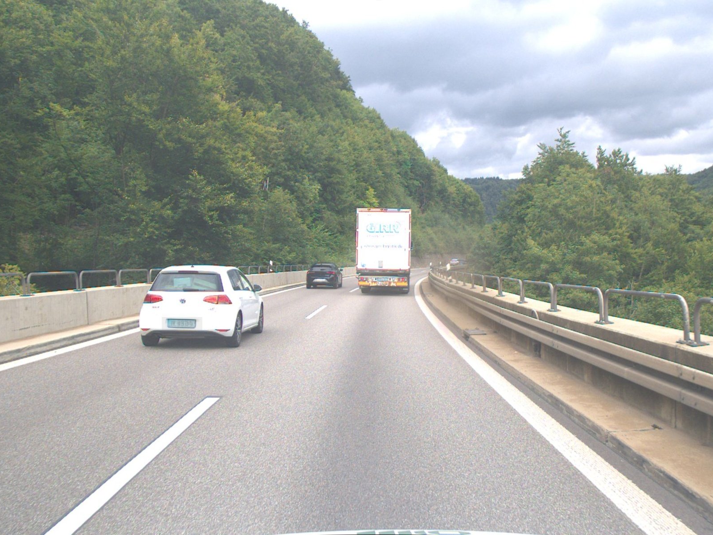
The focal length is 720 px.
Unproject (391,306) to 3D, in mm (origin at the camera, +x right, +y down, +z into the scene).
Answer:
(1235, 1308, 25467)

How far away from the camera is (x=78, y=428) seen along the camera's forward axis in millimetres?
6461

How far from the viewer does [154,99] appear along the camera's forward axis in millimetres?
39600

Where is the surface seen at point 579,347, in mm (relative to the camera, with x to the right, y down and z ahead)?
(2708, 926, 8693)

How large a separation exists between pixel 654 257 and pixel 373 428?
210 ft

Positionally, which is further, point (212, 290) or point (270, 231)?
point (270, 231)

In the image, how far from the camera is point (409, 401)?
8.01m

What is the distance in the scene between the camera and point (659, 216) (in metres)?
67.9

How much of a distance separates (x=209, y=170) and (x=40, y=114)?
344 inches

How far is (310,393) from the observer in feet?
27.7

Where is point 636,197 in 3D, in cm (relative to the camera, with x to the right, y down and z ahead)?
(2940, -696, 7481)

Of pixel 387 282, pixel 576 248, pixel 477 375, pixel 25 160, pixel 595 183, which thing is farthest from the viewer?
pixel 595 183

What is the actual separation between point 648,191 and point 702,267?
12538mm

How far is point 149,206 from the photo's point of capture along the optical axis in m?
34.3

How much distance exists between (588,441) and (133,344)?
7.81 meters

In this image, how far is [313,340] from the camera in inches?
563

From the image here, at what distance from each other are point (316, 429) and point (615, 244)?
58083 mm

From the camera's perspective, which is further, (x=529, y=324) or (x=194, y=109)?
(x=194, y=109)

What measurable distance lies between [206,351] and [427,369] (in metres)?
3.86

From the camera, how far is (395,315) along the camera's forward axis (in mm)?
21137

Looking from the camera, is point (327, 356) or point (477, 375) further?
point (327, 356)

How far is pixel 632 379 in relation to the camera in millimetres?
7370

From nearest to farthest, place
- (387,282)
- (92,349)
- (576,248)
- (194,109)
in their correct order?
1. (92,349)
2. (387,282)
3. (194,109)
4. (576,248)
